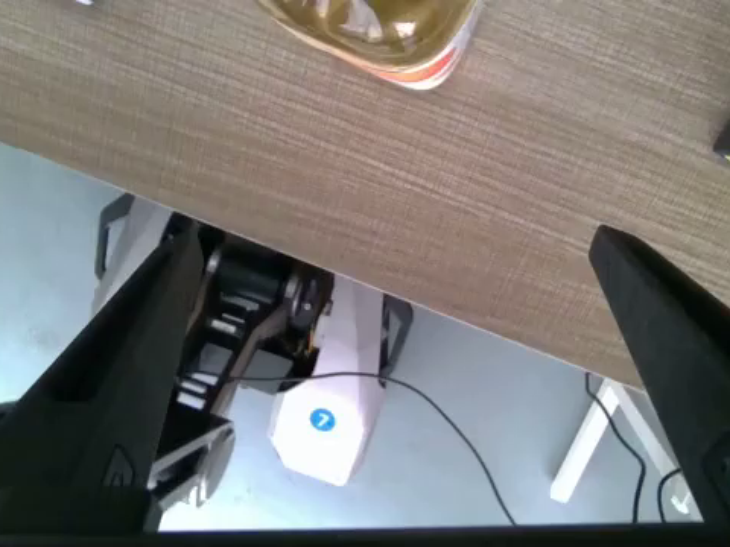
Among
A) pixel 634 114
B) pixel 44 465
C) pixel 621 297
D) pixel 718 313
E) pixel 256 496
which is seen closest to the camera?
pixel 44 465

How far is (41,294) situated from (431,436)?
98.9 centimetres

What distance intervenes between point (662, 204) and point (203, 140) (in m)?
0.234

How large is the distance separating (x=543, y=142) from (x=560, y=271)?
6.5 cm

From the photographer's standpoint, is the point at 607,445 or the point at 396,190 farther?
the point at 607,445

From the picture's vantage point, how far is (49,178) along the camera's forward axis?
1107 mm

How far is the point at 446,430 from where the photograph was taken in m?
1.142

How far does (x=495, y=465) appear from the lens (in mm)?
1144

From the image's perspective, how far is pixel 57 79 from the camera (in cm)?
27.4

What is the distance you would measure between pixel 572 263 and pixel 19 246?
4.254 ft

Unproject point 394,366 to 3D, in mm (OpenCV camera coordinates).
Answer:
(66, 206, 1110)

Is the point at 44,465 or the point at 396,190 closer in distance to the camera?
the point at 44,465

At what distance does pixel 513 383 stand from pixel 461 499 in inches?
12.96

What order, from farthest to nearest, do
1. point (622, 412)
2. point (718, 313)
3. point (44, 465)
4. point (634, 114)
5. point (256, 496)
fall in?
point (256, 496) > point (622, 412) > point (634, 114) > point (718, 313) > point (44, 465)

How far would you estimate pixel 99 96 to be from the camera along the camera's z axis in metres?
0.272

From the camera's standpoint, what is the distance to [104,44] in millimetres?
264

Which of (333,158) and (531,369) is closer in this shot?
(333,158)

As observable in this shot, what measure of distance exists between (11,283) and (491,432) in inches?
46.96

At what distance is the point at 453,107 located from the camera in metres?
0.243

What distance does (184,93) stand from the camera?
0.867ft

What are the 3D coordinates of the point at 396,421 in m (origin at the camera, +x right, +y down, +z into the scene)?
(0.072, 0.341, 1.155)

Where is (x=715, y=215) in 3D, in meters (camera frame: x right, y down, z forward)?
(0.164, -0.028, 0.236)

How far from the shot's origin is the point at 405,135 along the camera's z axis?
251 millimetres
